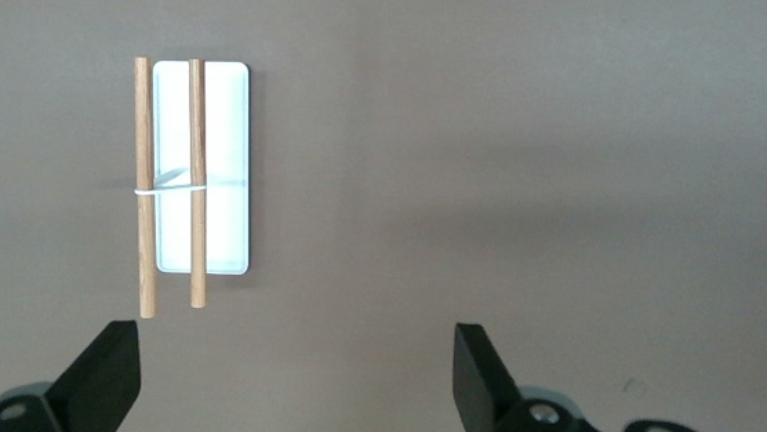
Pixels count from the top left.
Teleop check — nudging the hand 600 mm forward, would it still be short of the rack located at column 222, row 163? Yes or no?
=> no
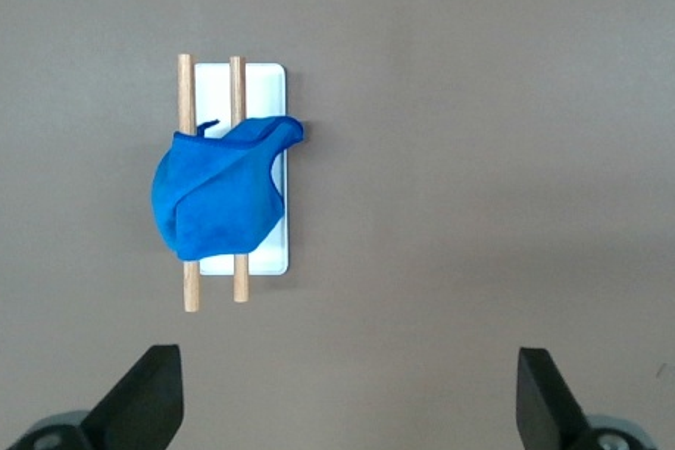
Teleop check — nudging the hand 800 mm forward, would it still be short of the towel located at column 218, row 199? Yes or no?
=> no
